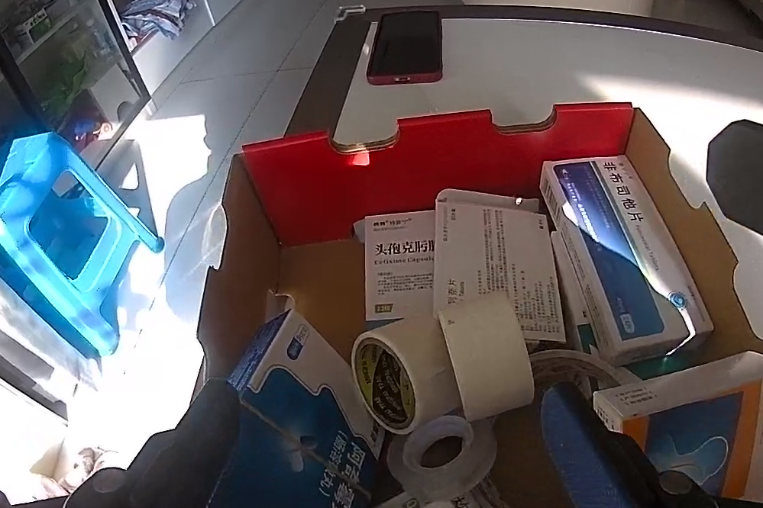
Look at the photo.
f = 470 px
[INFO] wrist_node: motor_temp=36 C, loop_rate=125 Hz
Operator: quick check: the dark-printed tape roll @ (397,373) or the red phone @ (405,45) closer to cam? Tell me briefly.
Robot: The dark-printed tape roll, by the look of it.
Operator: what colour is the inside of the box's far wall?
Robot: Red
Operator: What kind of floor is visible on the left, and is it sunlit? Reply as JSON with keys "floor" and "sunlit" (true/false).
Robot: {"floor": "light grey tiles", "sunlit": true}
Operator: How long do you think the beige tape roll @ (489,351) is? A rough figure will do. Answer in a sentence.
Robot: It's about 5 centimeters long.
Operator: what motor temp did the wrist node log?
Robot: 36 C
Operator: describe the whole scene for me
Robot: An open cardboard box holds several medicine packets with Chinese text and some rolls of tape, with two dark gripper fingers reaching in from the bottom edge. A phone lies on the white surface behind it, and a plastic stool is on the left near some glass-fronted shelving. Strong sunlight falls across parts of the room.
